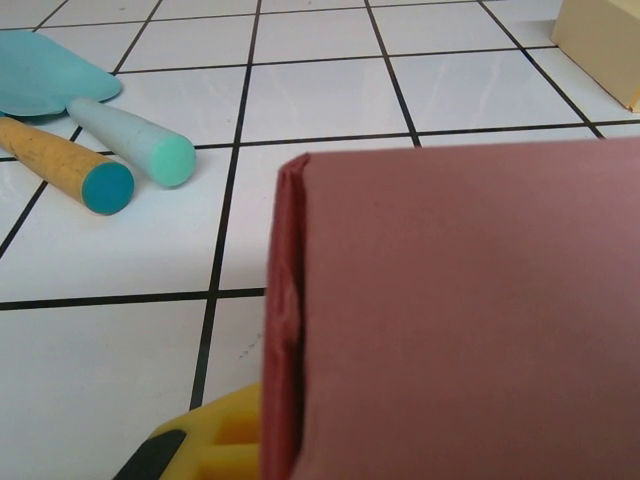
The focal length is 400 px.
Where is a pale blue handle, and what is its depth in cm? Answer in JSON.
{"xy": [158, 150], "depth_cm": 17.9}
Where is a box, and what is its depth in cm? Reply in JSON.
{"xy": [596, 32], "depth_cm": 24.7}
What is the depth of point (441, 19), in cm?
32.8
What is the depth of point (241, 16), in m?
0.352
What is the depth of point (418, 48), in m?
0.294
